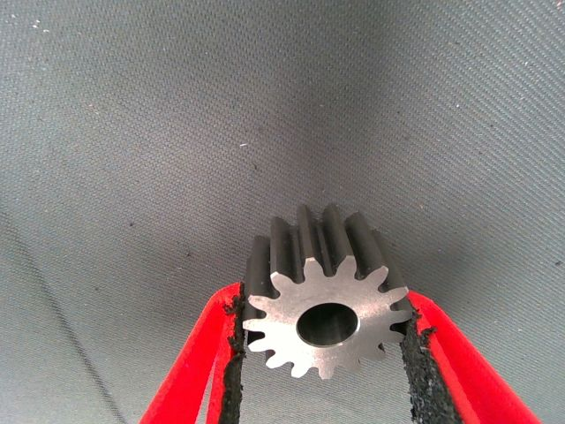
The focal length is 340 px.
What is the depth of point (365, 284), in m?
0.077
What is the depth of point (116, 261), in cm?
10.1
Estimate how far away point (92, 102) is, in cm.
7.9
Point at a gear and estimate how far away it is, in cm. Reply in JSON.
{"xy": [324, 295], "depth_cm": 7.8}
